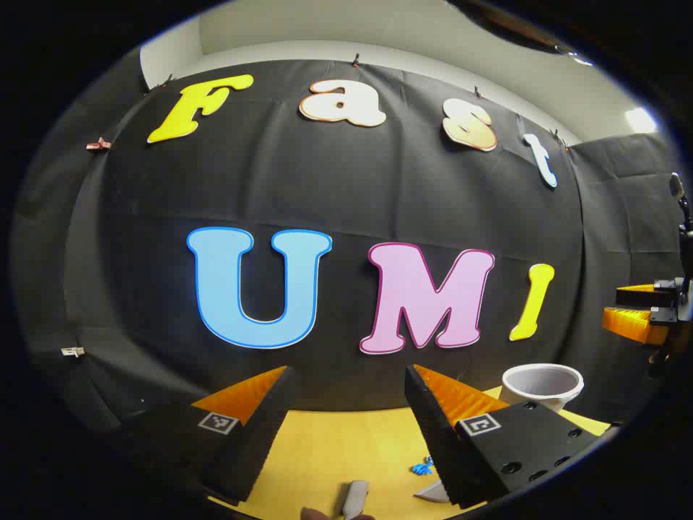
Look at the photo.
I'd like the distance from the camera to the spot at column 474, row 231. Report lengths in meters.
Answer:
It's 0.517 m away.
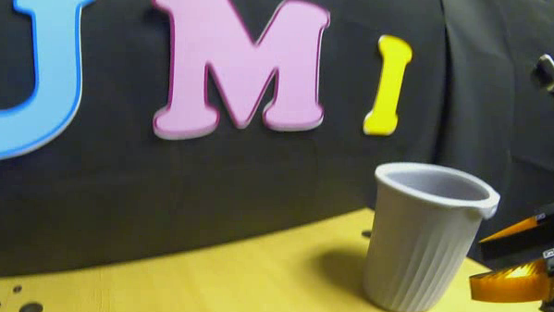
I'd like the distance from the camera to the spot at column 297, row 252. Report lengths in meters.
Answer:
It's 0.659 m away.
